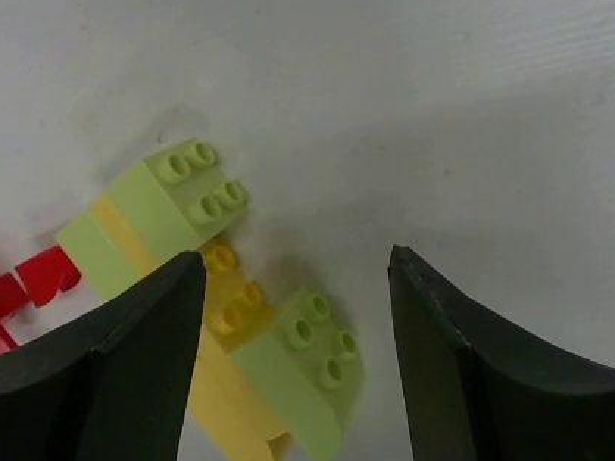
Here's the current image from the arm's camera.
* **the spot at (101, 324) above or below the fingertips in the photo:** below
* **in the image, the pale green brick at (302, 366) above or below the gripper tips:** below
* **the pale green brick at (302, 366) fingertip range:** 4 centimeters
